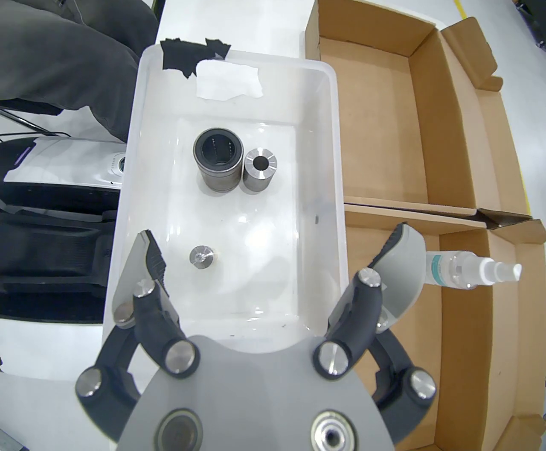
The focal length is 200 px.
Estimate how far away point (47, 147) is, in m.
0.47
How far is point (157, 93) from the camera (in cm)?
22.1
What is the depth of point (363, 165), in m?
0.30
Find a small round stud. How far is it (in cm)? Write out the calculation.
Position in the image: (201, 257)
Opposite edges: (192, 249), (211, 264)
Size in the image = √((211 − 192)² + (264 − 249)²) = 24 px
True size ≈ 2.5 cm
Distance from the camera = focal length × true size / size in the image = 200 × 2.5 / 24 = 20.8 cm
